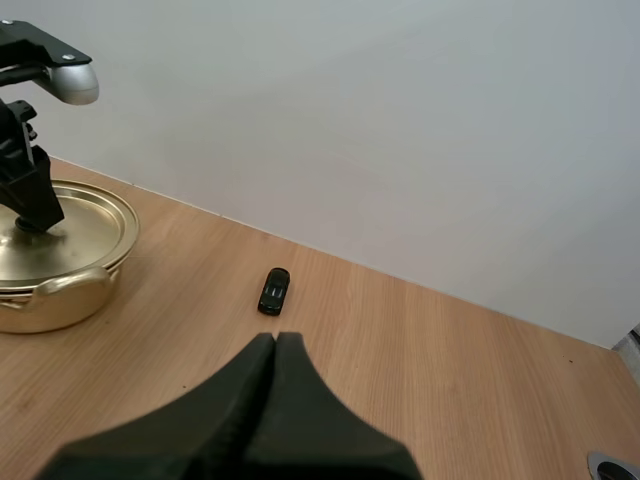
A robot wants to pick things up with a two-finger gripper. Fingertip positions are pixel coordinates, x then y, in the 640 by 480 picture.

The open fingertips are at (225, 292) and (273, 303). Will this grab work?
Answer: No

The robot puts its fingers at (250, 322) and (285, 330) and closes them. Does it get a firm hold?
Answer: No

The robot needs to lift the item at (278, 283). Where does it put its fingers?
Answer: [[254, 288], [293, 300]]

